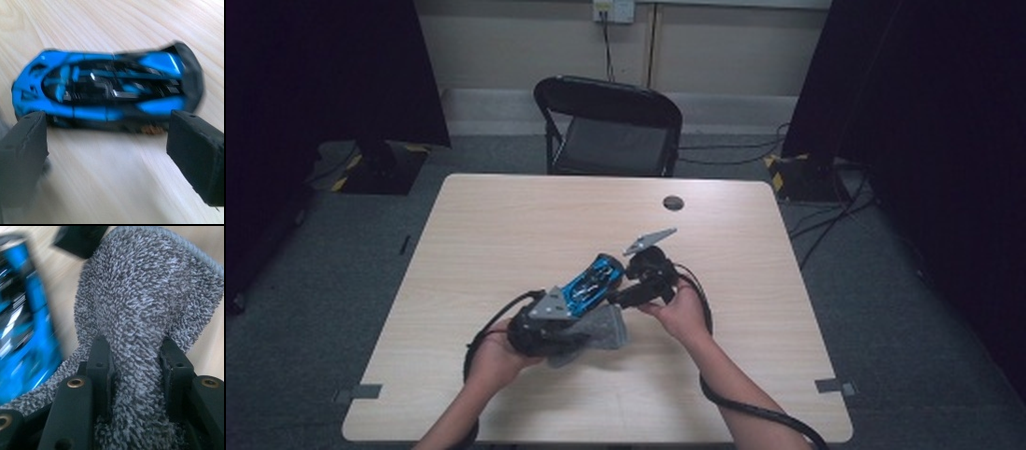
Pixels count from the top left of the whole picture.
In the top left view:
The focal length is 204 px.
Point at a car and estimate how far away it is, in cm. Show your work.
Location: (103, 91)
Opposite edges: (12, 96), (203, 85)
Size in pixels = √((203 − 12)² + (96 − 85)²) = 191 px
Physical size ≈ 14.8 cm
Depth = focal length × physical size ÷ size in pixels = 204 × 14.8 ÷ 191 = 15.8 cm
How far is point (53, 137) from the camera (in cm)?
17.1
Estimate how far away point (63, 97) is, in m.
0.158
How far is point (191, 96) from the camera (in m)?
0.136
